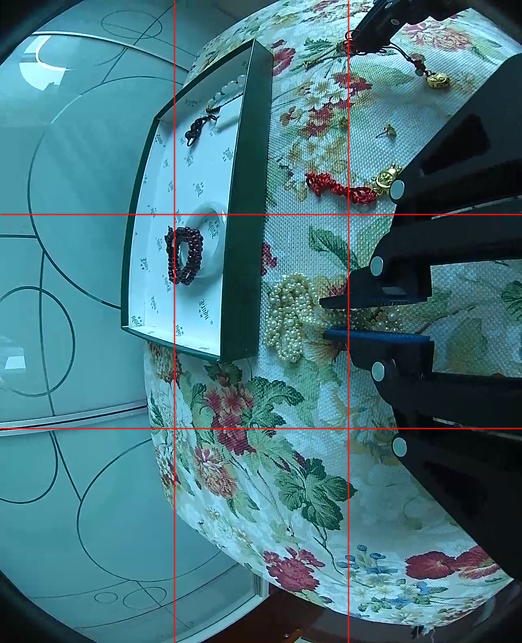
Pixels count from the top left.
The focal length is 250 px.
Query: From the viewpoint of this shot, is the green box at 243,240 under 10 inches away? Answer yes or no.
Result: Yes
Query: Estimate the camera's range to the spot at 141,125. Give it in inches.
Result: 11.6
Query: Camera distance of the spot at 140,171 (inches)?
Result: 10.6
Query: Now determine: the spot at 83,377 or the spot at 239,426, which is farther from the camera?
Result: spot at 83,377
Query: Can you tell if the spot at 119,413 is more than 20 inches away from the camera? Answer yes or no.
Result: No
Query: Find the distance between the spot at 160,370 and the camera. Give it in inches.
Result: 11.2
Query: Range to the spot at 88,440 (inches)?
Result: 10.8
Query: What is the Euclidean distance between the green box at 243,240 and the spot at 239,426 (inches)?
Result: 5.8
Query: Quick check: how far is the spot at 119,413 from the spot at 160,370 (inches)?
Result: 5.5
